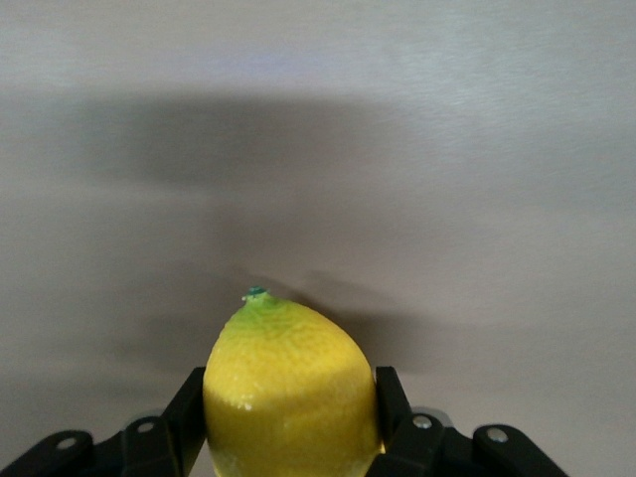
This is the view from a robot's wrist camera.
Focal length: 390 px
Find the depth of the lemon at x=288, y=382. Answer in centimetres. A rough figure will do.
Depth: 12 cm.
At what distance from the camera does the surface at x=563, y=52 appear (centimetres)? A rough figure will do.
13 cm, roughly.
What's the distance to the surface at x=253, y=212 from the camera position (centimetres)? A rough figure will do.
The surface at x=253, y=212 sits about 15 cm away.
